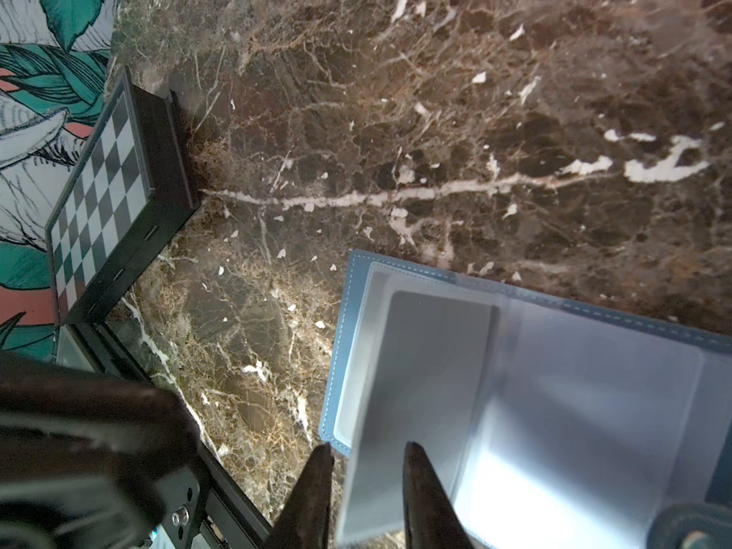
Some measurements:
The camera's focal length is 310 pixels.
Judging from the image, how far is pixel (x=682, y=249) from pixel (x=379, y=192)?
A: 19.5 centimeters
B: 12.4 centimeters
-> B
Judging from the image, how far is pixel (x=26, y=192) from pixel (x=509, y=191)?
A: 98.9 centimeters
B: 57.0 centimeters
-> B
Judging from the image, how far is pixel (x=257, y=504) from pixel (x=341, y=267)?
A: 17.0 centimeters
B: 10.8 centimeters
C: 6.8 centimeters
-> A
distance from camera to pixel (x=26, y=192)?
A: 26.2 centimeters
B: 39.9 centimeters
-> B
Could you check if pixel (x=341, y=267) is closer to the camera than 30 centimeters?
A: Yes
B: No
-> A
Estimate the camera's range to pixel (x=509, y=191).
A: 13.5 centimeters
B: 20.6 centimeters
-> A
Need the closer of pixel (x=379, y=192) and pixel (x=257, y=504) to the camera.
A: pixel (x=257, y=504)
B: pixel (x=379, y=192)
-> B
